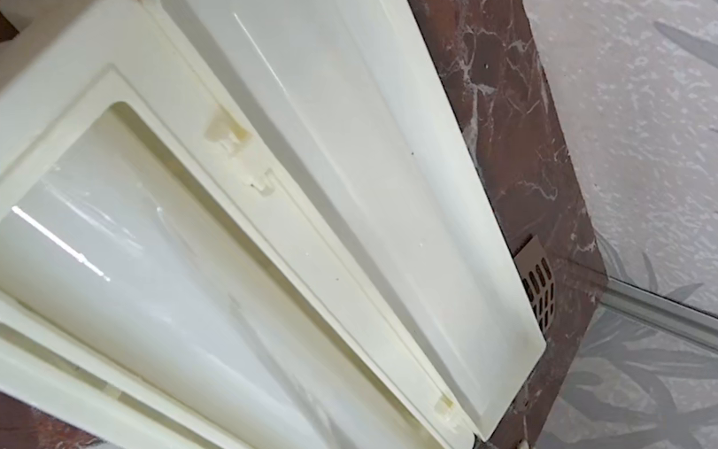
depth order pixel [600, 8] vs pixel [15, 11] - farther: Pixel [600, 8]
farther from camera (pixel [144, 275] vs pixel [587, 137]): Pixel [587, 137]
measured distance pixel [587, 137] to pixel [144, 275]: 50.3 cm
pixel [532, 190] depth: 53.4 cm
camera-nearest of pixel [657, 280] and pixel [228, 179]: Pixel [228, 179]
